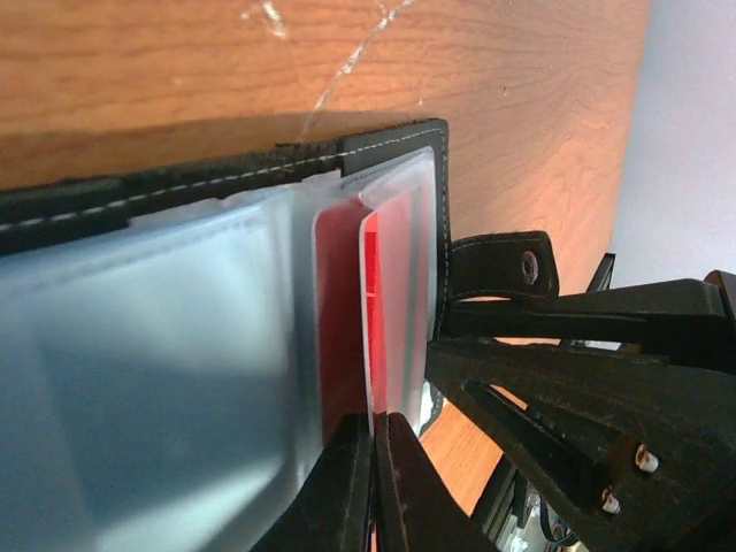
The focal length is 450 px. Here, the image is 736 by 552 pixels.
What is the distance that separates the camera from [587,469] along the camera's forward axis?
0.13 meters

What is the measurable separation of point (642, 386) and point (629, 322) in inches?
1.06

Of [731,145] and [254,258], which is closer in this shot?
[254,258]

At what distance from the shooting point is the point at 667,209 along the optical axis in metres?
0.57

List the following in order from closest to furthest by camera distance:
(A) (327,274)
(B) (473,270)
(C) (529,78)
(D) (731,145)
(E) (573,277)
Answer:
(A) (327,274) → (B) (473,270) → (C) (529,78) → (E) (573,277) → (D) (731,145)

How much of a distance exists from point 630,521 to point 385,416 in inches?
3.10

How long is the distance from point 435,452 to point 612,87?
0.34 meters

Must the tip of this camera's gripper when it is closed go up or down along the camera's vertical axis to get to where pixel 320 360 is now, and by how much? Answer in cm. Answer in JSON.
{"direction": "up", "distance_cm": 1.7}

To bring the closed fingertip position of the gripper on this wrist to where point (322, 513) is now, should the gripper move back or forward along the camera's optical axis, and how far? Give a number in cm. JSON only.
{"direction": "back", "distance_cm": 3.8}

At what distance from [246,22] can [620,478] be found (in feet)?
0.44

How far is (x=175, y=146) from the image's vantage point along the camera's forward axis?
2.59 inches

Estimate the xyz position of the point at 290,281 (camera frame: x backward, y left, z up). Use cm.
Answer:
(-8.7, 1.4, -0.1)

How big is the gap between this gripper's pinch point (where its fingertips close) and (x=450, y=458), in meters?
0.12

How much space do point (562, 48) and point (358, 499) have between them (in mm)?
241

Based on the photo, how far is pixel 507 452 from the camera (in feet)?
0.45

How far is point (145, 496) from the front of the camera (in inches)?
2.70

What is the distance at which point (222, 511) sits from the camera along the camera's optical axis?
8.3cm

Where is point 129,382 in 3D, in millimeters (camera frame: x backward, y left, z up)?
(-63, 33, -15)

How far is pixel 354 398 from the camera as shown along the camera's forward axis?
100mm

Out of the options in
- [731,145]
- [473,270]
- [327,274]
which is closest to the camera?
[327,274]

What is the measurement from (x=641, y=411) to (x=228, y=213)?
0.321 feet

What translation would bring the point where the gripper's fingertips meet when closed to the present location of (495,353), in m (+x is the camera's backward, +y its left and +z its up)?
(-0.032, -0.036, 0.013)

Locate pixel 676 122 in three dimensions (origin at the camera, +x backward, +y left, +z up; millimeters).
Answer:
(-523, -368, 182)

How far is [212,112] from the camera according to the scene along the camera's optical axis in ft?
0.23

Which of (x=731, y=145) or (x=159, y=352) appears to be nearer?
(x=159, y=352)

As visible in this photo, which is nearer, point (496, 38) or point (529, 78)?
point (496, 38)

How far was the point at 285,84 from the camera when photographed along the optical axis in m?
0.08
